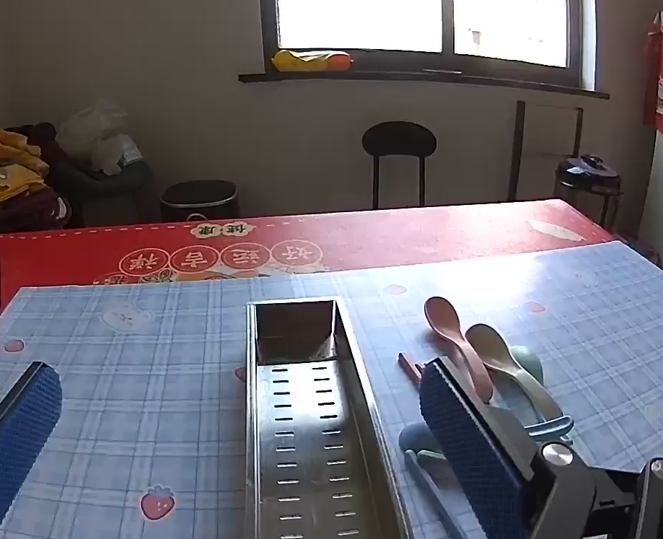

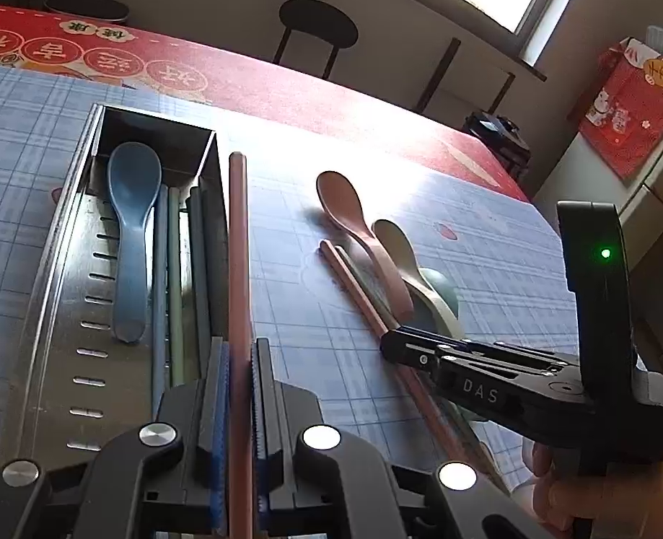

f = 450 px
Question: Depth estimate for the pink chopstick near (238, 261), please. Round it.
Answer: 14 centimeters

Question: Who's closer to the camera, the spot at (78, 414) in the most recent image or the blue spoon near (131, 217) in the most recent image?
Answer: the spot at (78, 414) in the most recent image

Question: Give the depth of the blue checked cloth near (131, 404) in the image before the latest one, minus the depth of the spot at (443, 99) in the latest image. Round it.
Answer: -125 centimeters

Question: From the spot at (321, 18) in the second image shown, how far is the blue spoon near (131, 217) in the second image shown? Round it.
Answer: 116 centimeters

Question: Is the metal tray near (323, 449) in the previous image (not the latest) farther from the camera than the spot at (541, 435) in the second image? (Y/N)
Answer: Y

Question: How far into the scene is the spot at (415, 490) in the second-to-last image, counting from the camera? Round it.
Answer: 30 centimeters

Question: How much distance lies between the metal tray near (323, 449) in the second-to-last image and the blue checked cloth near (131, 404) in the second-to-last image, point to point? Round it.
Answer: 17 centimeters

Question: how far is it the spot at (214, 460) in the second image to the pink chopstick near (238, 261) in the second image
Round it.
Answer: 8 centimeters

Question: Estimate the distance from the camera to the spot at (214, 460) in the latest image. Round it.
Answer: 8 centimeters

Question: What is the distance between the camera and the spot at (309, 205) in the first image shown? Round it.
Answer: 150 centimeters

